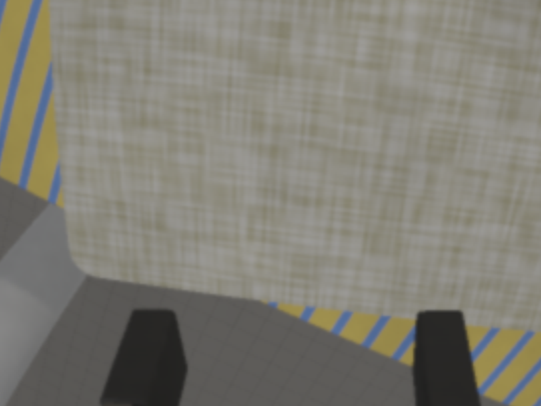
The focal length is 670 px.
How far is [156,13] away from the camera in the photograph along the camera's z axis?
12.45 inches

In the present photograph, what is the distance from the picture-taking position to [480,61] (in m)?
0.299

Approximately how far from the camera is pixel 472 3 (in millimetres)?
287

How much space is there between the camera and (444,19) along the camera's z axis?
0.962 feet
